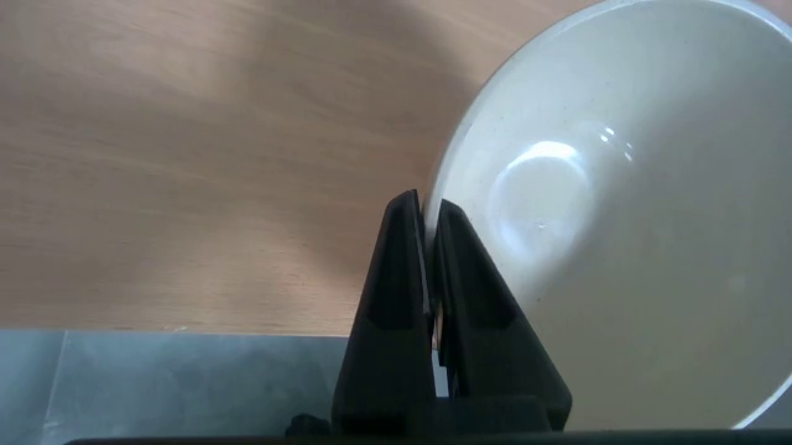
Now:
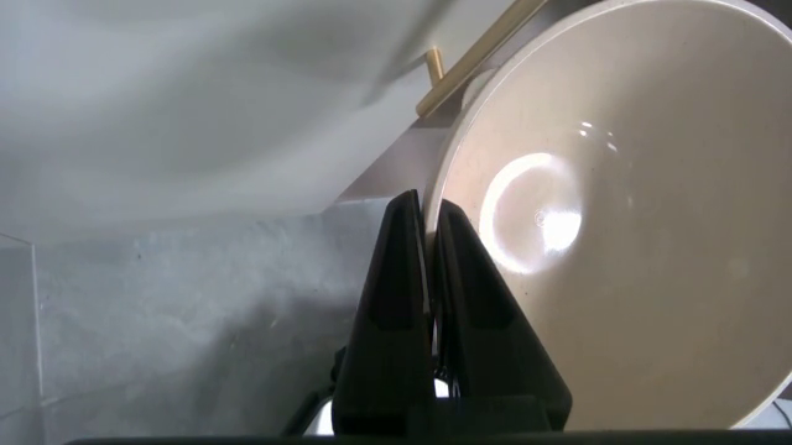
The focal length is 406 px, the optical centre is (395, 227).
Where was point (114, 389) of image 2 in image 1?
[98, 426]
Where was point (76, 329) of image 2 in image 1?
[83, 368]
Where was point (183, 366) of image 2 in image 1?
[160, 416]
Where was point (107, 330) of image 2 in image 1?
[107, 374]
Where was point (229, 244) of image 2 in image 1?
hidden
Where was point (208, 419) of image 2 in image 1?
out of view
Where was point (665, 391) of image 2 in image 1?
out of view
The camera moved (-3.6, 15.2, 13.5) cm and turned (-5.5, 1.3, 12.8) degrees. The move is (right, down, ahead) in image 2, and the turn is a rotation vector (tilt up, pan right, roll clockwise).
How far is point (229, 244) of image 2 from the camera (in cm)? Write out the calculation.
Match in image 1: hidden, so can't triangulate
Estimated depth ≈ 69.6 cm
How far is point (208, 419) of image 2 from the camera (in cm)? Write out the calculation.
Match in image 1: out of view, so can't triangulate
Estimated depth ≈ 66.8 cm
